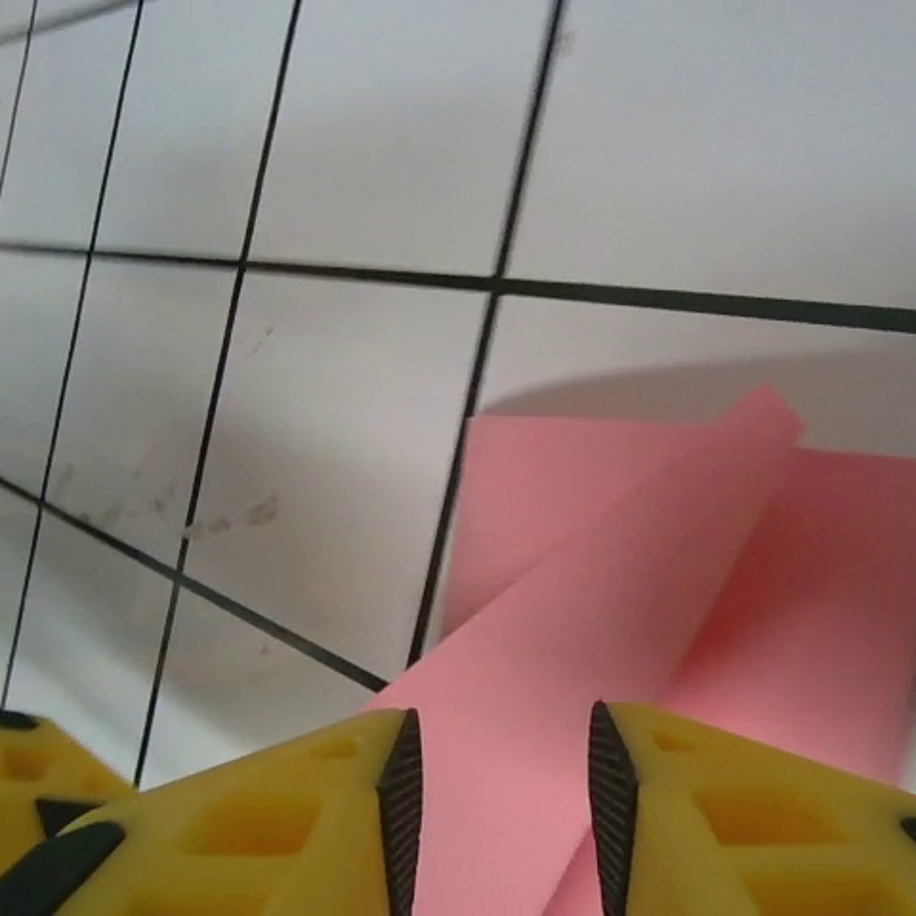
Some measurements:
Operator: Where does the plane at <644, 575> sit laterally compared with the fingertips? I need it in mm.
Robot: right by 28mm
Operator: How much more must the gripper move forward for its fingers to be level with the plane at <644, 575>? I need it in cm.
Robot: roughly 5.3cm
